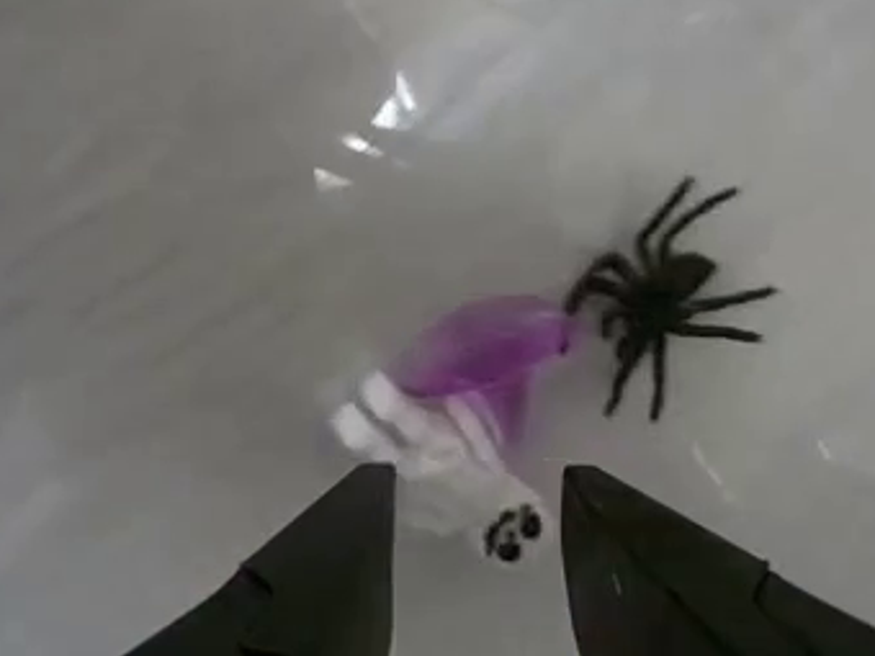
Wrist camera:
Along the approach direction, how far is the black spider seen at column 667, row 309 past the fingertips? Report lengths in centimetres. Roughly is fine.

Around 2 centimetres forward.

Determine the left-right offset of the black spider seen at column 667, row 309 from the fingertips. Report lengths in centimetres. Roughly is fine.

Maybe 3 centimetres right.

